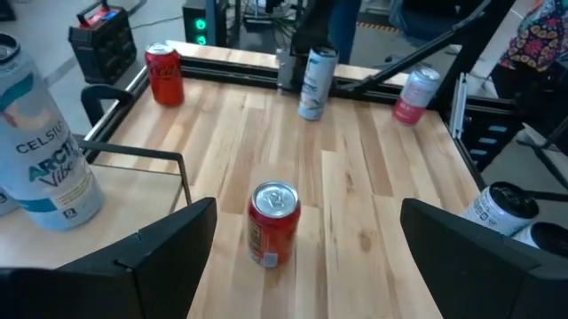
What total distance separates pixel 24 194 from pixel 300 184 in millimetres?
380

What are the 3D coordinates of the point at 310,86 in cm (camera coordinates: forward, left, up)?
(59.9, -5.1, 15.8)

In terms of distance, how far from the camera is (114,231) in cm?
26.3

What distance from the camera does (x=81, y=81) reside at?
6.856 ft

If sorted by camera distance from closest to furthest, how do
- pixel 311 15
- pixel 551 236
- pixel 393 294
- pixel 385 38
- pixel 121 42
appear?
pixel 551 236
pixel 393 294
pixel 311 15
pixel 121 42
pixel 385 38

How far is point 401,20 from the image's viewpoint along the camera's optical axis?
228.7 cm

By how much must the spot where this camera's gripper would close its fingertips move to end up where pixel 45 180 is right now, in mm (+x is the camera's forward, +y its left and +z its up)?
(104, 190, 5)

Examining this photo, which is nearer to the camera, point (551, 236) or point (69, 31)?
point (551, 236)

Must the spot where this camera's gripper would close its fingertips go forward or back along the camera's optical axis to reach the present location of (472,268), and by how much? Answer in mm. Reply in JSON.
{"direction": "back", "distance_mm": 38}

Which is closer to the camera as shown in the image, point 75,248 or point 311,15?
point 75,248

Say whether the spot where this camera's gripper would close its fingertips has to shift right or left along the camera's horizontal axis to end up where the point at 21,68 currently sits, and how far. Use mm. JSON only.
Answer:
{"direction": "left", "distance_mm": 171}

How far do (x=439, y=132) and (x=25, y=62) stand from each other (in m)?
0.735

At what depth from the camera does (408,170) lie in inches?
22.85

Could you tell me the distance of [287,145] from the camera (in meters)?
0.590

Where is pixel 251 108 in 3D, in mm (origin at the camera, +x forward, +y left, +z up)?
(662, 79, 123)

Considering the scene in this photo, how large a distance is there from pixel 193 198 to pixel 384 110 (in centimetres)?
51.1

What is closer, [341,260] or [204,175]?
[341,260]

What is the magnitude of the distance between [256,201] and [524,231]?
0.304m

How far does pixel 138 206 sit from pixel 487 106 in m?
0.845

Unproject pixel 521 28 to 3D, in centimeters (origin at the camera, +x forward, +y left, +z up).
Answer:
(231.1, -191.5, 108.4)

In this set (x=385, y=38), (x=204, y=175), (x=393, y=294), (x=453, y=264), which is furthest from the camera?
(x=385, y=38)

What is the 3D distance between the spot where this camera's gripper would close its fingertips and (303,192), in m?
0.403

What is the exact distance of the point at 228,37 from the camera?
2.518m

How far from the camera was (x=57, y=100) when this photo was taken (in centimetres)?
190.6

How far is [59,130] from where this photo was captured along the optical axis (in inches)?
8.20

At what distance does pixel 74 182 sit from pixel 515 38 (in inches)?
123.95

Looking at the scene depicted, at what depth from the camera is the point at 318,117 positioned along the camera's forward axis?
653 millimetres
